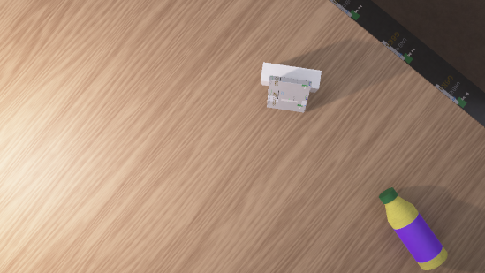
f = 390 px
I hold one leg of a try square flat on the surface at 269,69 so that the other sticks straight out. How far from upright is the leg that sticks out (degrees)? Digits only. 0
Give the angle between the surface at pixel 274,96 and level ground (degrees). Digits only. 65
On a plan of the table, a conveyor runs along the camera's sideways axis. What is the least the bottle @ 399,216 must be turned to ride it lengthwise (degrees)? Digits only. 55
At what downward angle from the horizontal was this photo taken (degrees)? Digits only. 85
